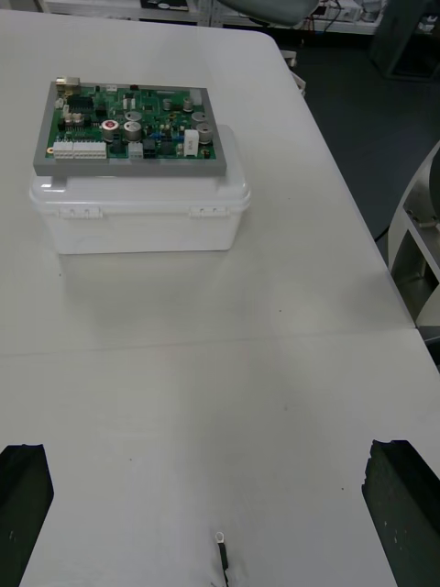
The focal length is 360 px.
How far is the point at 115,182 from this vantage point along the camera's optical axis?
39.0 centimetres

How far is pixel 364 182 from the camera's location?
188.3 centimetres

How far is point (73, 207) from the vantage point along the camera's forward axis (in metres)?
0.394

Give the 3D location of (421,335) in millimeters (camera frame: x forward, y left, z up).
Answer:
(488, -279, -59)

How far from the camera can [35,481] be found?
0.313 ft

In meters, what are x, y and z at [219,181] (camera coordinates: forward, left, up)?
(0.420, -0.003, 0.130)

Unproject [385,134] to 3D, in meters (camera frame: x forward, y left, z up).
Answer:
(2.190, -1.035, 0.971)

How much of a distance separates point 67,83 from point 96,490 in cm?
44.3

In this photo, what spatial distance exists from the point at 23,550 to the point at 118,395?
309 mm

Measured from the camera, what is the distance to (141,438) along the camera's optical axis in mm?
367

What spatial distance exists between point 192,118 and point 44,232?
10.14 inches

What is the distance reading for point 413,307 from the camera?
1.639 ft

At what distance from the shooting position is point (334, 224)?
58.8cm

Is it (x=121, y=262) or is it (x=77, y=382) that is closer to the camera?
(x=77, y=382)

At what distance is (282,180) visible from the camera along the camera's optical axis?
63.6cm

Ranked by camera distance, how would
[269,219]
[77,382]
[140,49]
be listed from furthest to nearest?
1. [140,49]
2. [269,219]
3. [77,382]

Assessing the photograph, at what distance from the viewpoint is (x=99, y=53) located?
0.814 m

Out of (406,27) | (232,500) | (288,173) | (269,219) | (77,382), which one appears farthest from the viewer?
(406,27)

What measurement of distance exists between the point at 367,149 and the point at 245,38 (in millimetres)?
1356

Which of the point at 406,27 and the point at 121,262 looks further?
the point at 406,27

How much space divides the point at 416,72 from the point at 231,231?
310.3 centimetres

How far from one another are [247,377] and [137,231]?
0.224 m

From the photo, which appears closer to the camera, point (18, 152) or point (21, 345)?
point (21, 345)
